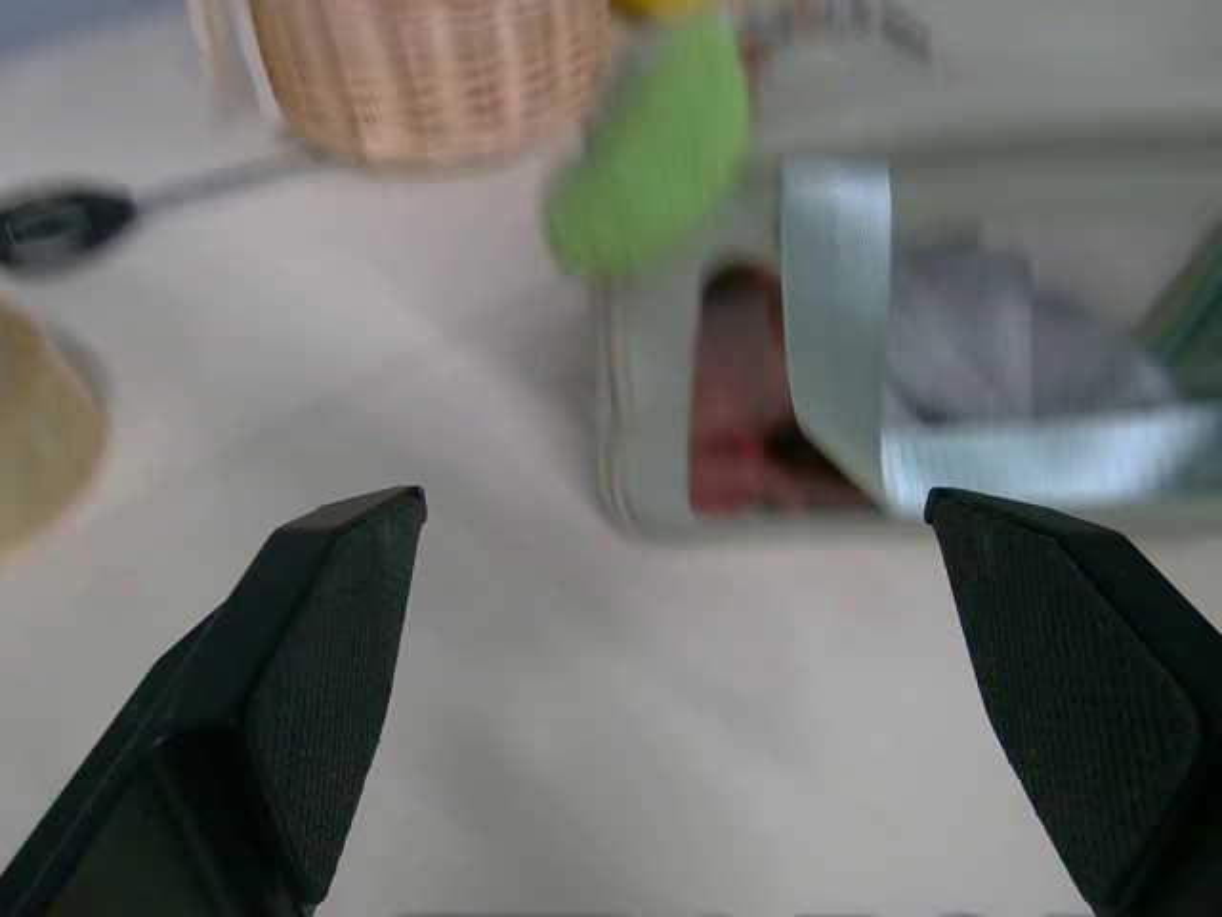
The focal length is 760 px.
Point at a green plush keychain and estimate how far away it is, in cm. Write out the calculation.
Position in the image: (659, 167)
Edges: (583, 274), (738, 52)
Size in the image = √((738 - 583)² + (274 - 52)²) = 271 px
Physical size ≈ 6.0 cm
Distance from the camera = focal length × physical size / size in the image = 760 × 6.0 / 271 = 16.8 cm
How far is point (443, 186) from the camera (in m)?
0.402
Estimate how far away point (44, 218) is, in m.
0.370
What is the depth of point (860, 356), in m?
0.177
